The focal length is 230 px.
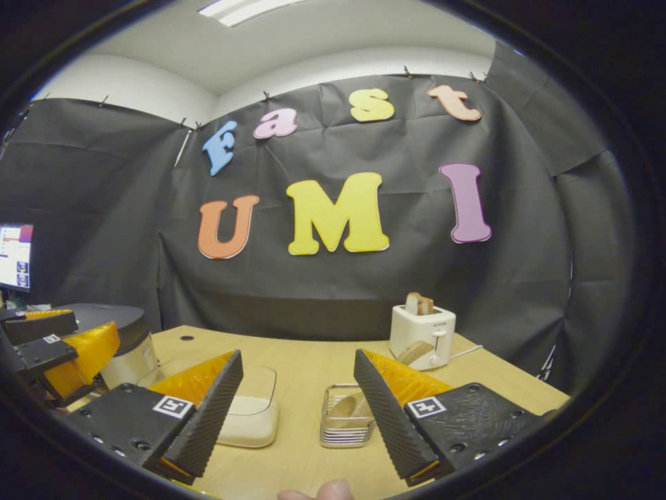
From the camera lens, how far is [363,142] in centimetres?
80.5

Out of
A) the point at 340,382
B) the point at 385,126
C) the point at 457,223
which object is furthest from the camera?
the point at 385,126

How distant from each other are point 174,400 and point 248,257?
0.86 m

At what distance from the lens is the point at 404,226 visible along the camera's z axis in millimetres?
714

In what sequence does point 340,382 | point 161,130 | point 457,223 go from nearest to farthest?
point 340,382 < point 457,223 < point 161,130

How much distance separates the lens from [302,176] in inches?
33.94

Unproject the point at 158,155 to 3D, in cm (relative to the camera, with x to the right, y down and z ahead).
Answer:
(-100.4, -69.8, 96.4)

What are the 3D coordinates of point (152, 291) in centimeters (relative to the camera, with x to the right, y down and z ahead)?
(-95.1, 23.0, 91.9)

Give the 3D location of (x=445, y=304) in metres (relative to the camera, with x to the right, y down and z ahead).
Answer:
(0.380, 0.191, 0.677)

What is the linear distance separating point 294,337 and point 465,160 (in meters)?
0.97

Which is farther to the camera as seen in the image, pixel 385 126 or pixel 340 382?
pixel 385 126

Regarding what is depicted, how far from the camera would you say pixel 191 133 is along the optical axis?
1.16 metres

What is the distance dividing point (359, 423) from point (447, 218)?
67.7 cm

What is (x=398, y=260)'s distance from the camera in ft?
2.31

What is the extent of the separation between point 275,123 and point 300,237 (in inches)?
28.11

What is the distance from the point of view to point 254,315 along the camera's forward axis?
0.82m

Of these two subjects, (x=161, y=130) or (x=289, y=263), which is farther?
(x=161, y=130)

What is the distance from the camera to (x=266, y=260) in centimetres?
83.8

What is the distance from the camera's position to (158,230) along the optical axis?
99.5 centimetres

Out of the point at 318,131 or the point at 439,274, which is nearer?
the point at 439,274

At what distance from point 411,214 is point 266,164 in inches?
26.30

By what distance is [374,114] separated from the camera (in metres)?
0.81

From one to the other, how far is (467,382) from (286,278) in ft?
2.26
